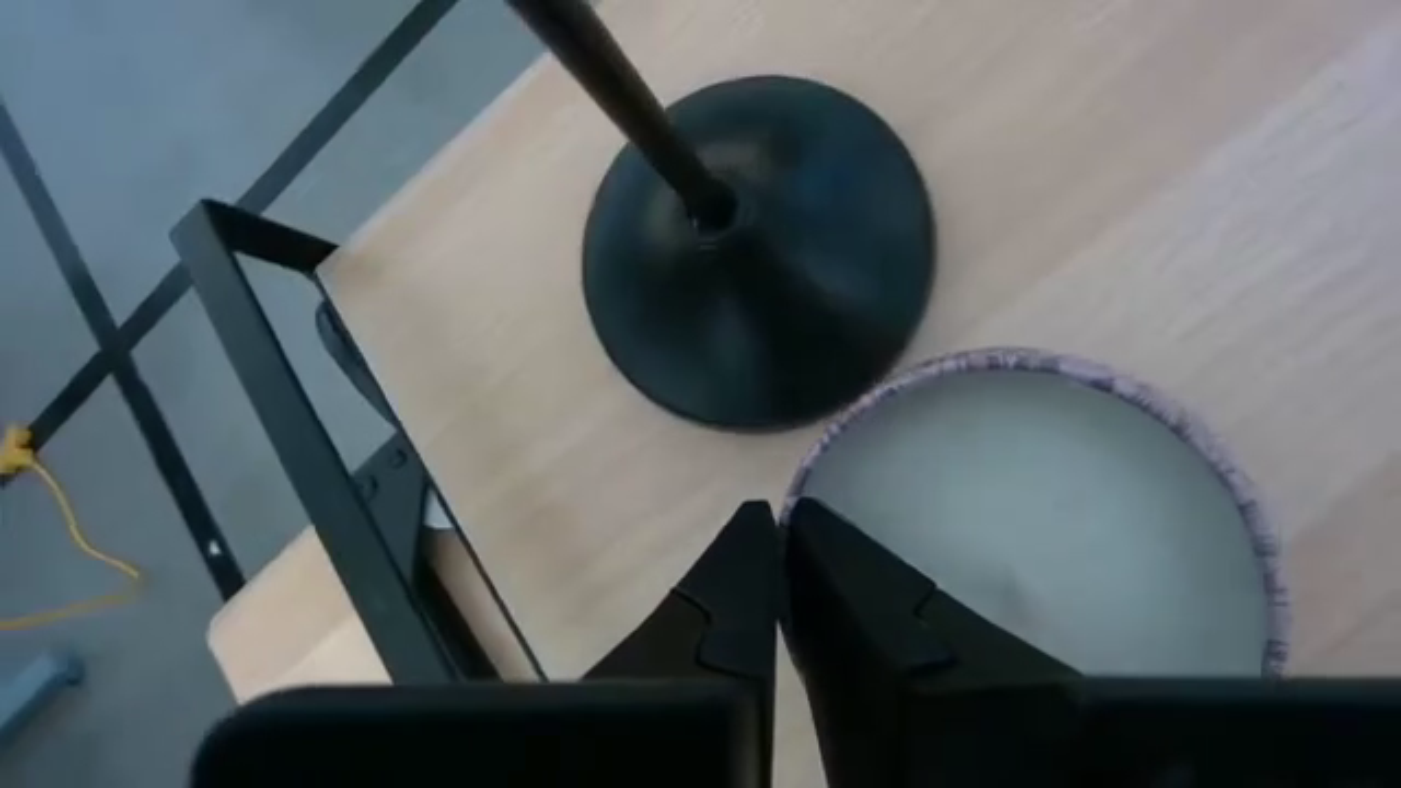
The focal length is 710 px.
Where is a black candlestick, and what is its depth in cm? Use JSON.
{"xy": [760, 228], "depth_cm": 11.7}
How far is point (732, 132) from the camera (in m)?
0.123
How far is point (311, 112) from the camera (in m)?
1.491
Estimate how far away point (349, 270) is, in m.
0.154
